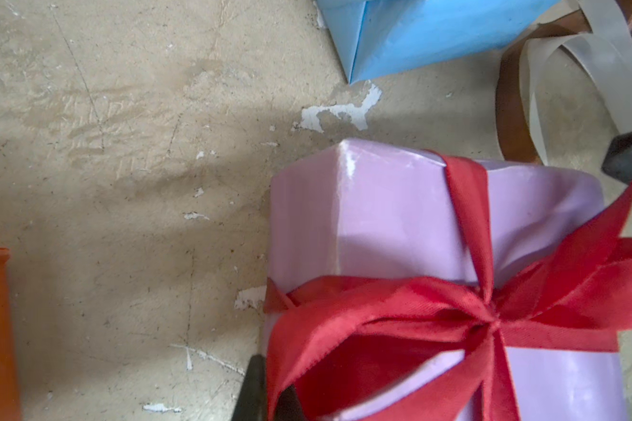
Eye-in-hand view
<question>sideways + vertical offset from gripper axis to the red ribbon
A) right by 2.7 centimeters, up by 1.1 centimeters B) left by 2.7 centimeters, up by 1.1 centimeters</question>
<answer>A)</answer>
<question>The gripper must shift which way to line up with the lilac gift box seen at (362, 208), left or right?
A) right B) left</question>
<answer>A)</answer>
<question>Range to the red ribbon?
A) 4.5 centimeters B) 20.5 centimeters C) 9.6 centimeters D) 43.9 centimeters</question>
<answer>C)</answer>
<question>if the hand moves 1.8 centimeters straight ahead, does it still fall short of the lilac gift box
A) No B) Yes</question>
<answer>B)</answer>
<question>How much up-down offset separates the lilac gift box from the TCP's approach line in the tool frame?
A) up by 3.4 centimeters B) down by 3.4 centimeters</question>
<answer>A)</answer>
